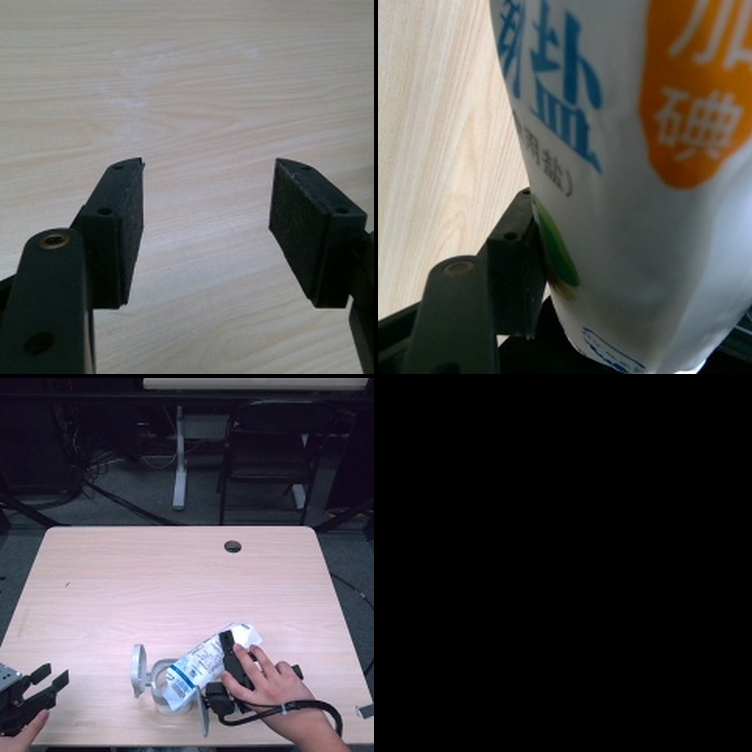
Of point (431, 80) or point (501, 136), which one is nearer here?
point (431, 80)

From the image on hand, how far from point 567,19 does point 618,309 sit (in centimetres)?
5.6

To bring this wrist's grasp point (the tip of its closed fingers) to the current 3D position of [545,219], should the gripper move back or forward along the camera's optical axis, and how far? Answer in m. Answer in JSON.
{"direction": "back", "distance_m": 0.037}

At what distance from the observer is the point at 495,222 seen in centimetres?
31.9

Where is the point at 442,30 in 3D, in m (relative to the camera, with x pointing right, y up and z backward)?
(-0.065, 0.084, -0.189)

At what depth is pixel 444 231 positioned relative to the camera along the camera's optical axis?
0.255 metres

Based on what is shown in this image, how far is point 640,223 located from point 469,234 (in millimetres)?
250

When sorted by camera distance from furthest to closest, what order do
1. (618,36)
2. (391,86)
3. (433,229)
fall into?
1. (433,229)
2. (391,86)
3. (618,36)

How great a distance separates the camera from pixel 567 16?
0.044m

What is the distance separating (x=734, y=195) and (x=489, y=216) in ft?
0.902

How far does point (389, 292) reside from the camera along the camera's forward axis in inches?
8.95

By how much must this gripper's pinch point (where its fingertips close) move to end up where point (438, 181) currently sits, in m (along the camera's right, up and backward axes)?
(-0.103, 0.010, -0.120)

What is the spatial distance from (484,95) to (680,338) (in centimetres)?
21.1

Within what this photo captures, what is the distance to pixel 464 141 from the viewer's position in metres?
0.239

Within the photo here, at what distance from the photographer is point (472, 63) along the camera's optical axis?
219 mm

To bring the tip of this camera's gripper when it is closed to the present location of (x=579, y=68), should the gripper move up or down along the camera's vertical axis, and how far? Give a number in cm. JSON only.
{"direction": "up", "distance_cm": 2.3}

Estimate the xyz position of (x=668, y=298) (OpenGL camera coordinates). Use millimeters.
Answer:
(20, -21, -63)

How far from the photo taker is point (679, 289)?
0.061 m

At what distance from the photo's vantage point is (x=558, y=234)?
7.1 centimetres

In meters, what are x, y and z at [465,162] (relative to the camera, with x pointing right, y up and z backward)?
(-0.069, 0.017, -0.249)

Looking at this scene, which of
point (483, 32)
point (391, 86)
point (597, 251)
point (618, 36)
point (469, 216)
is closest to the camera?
point (618, 36)

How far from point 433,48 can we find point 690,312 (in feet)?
0.607

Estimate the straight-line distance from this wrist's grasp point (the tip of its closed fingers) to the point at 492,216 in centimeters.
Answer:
21.7

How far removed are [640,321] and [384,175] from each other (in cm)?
16.8

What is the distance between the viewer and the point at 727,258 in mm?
56

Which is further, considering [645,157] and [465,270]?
[465,270]

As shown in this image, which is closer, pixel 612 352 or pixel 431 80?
pixel 612 352
